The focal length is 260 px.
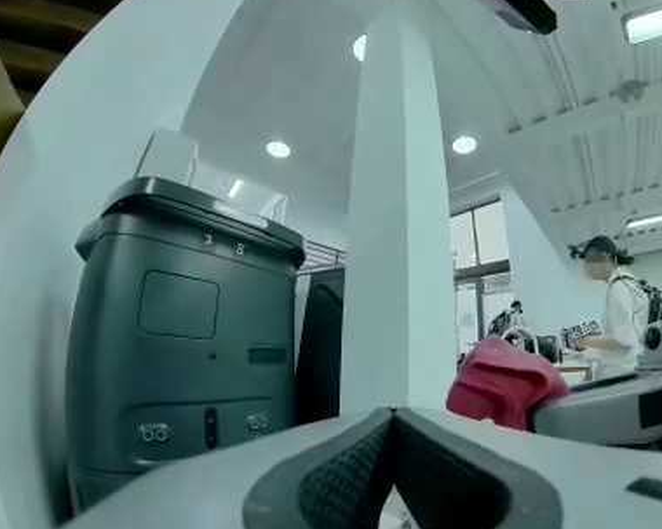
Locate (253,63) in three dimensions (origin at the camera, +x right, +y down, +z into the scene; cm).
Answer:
(-100.2, -238.0, 278.1)

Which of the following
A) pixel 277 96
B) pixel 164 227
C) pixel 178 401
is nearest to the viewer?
pixel 178 401

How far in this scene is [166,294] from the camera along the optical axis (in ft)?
1.647

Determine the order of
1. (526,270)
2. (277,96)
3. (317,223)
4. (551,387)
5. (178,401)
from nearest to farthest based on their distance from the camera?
(551,387), (178,401), (277,96), (526,270), (317,223)

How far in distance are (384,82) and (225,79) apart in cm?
318.2

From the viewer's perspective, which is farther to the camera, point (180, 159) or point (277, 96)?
point (277, 96)

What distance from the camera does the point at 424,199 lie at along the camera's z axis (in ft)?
2.183

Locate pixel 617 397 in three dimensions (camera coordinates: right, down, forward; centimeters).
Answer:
(13.8, 6.6, 7.4)

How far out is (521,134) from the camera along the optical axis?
1.798 m

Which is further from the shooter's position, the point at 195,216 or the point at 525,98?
the point at 525,98

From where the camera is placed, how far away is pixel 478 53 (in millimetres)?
1335

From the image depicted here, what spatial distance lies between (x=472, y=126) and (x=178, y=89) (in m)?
2.161

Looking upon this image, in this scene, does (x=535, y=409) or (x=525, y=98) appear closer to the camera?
(x=535, y=409)

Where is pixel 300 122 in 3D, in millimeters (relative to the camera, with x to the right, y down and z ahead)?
(-488, -2047, 3657)

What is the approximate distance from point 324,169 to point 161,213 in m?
4.424

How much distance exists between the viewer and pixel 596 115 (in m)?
1.287

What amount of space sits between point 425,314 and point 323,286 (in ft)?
1.639

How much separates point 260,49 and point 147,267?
3.247 meters

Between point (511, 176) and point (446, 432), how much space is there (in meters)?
2.898

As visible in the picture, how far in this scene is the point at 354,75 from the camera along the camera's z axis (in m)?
2.774

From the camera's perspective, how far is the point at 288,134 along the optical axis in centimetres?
394.1

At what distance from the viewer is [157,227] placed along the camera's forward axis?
0.517 metres

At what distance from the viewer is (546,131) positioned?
1.634 metres
